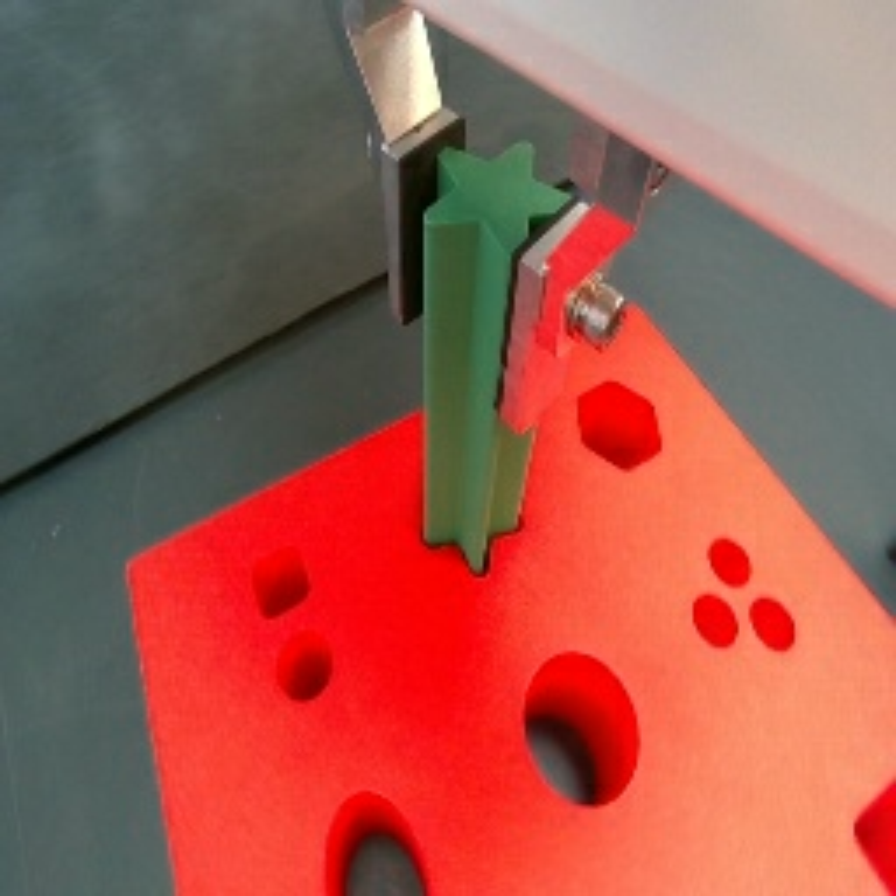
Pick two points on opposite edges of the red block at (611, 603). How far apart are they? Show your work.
True size ≈ 25.5 cm
Endpoints: (134, 603), (876, 603)
Size in the image = 876 - 134 = 742 px
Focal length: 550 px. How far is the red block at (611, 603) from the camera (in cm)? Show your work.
Distance = focal length · true size / size in the image = 550 · 25.5 / 742 = 18.9 cm
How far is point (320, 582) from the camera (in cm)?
18.9
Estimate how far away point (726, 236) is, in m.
0.362
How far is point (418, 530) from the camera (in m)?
0.196
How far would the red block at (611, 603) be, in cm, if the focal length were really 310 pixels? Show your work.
Distance = focal length · true size / size in the image = 310 · 25.5 / 742 = 10.7 cm
